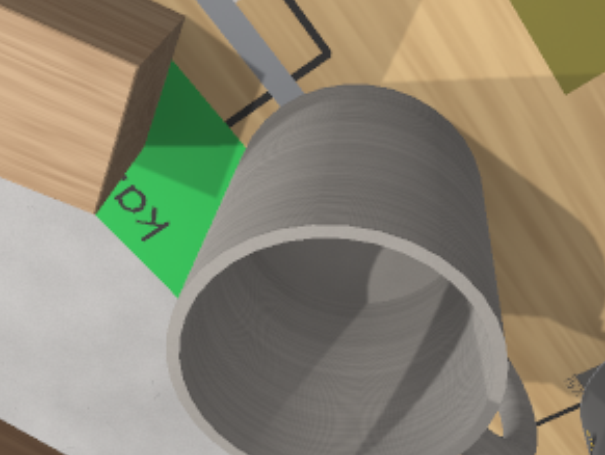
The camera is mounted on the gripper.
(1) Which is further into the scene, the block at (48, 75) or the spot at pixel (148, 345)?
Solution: the spot at pixel (148, 345)
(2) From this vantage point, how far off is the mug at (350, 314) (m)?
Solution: ~0.250 meters
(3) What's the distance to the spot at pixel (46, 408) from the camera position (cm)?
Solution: ~30.6 centimeters
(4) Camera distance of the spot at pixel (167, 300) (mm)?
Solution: ~272 millimeters
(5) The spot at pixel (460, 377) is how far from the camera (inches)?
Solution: ~7.7 inches
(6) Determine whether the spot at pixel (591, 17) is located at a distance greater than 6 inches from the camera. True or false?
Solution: true
